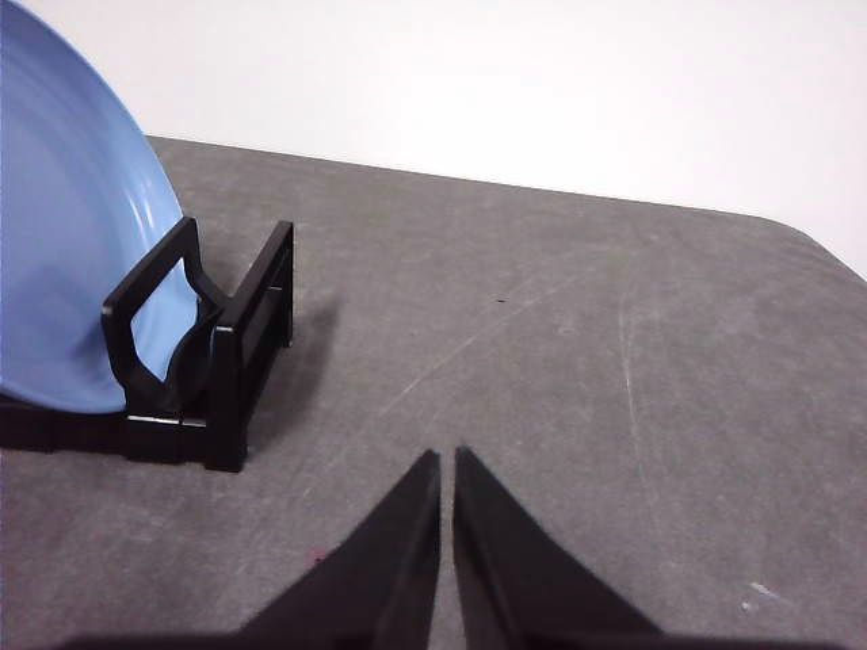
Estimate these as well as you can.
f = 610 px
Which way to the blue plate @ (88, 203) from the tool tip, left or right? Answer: Pretty sure it's left.
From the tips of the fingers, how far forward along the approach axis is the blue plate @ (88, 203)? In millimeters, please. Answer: 232 mm in the pointing direction.
